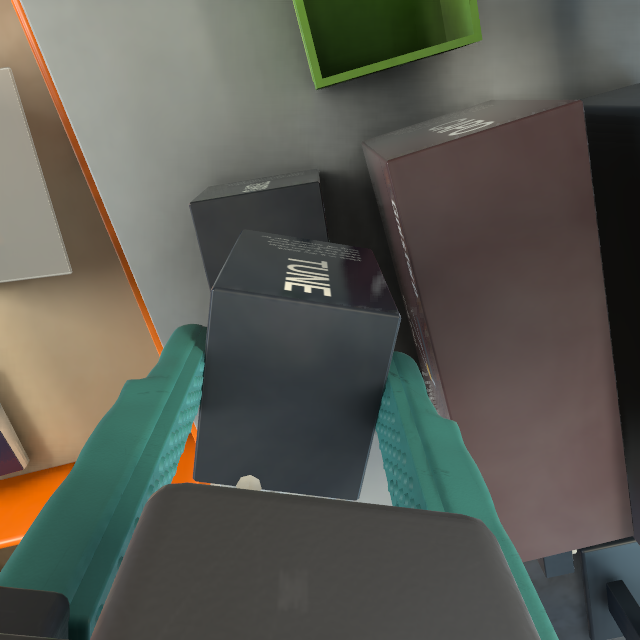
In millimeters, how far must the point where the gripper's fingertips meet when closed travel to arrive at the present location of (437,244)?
76

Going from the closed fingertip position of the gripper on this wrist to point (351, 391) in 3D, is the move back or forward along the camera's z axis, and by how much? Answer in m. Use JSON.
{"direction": "back", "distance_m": 0.019}

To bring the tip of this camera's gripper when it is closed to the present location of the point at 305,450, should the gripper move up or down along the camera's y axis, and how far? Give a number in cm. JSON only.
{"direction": "down", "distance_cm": 2.4}

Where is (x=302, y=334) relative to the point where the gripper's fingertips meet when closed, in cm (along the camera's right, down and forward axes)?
(0.3, -0.9, -2.5)

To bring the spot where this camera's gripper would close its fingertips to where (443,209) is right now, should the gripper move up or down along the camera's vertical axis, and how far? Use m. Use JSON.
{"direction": "up", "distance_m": 0.053}

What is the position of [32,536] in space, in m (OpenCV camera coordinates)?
(-0.042, 0.031, 0.080)

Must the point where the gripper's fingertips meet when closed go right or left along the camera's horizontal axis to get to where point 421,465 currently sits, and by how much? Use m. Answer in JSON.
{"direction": "right", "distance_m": 0.029}

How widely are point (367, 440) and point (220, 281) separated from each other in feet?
0.197

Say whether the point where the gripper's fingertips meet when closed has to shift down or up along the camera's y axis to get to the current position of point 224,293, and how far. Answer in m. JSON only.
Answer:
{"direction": "up", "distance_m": 0.020}

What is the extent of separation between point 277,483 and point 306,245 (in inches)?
3.21

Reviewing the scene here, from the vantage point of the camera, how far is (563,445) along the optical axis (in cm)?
24.0

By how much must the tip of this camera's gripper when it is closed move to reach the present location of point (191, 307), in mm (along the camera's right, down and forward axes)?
(-66, -20, 152)

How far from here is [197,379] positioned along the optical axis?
0.445ft

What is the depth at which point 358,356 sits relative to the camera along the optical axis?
0.146 metres

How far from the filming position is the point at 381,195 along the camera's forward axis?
25.4 cm

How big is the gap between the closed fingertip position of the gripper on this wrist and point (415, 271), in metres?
0.068

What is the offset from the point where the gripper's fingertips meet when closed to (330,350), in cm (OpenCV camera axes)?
(1.1, -0.5, -2.3)

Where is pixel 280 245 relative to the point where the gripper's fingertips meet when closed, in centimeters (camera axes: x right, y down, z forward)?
(-0.6, -3.9, 2.0)

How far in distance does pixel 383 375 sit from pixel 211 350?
0.046 meters

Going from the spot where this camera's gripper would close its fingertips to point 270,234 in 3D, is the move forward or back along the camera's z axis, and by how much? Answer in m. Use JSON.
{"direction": "forward", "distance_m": 0.033}
